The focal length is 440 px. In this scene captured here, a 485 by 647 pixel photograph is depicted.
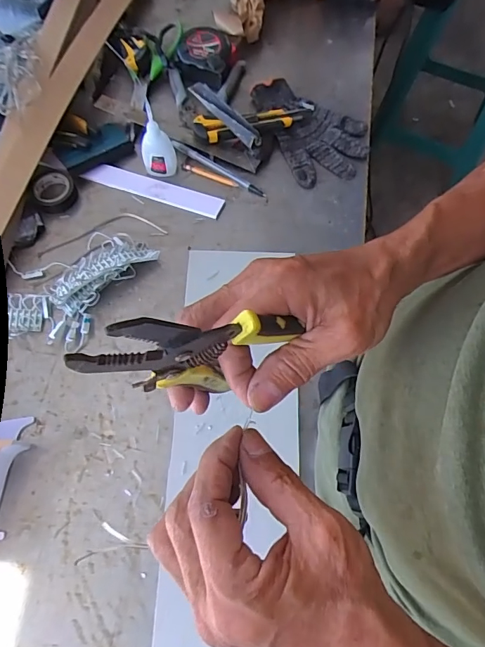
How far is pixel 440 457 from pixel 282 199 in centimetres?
43.9

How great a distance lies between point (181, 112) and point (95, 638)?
25.86 inches

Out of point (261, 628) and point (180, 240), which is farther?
point (180, 240)

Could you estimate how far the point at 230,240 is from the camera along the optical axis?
0.578 metres

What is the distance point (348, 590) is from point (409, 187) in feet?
5.382

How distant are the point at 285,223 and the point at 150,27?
0.431 metres

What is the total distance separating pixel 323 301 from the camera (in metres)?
0.230

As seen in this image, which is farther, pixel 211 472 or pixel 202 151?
pixel 202 151

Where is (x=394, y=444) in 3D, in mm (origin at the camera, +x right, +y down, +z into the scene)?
(96, 77, 278)

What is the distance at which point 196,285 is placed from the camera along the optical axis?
1.829 ft

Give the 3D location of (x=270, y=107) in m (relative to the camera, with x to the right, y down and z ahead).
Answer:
(0.042, -0.315, 0.641)

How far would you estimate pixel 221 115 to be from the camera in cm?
60.3

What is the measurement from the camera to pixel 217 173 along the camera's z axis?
0.611 meters

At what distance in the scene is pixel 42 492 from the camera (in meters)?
0.463

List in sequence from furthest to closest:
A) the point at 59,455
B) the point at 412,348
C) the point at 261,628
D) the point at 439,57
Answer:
the point at 439,57 > the point at 59,455 > the point at 412,348 > the point at 261,628

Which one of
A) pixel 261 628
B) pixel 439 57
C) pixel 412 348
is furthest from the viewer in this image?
pixel 439 57

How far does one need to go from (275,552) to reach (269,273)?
0.444ft

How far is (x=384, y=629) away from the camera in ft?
0.630

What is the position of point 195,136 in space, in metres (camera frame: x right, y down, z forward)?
(-0.067, -0.263, 0.616)

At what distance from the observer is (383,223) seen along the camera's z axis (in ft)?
4.757

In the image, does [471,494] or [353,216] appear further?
[353,216]

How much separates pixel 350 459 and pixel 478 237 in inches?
6.99

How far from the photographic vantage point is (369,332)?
23.2 centimetres
